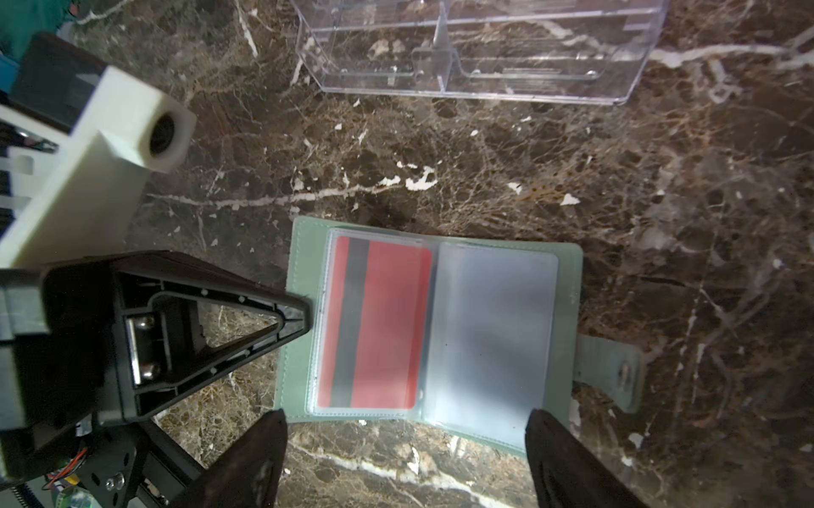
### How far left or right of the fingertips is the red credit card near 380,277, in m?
Left by 0.011 meters

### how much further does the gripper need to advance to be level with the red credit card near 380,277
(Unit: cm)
Around 7.5 centimeters

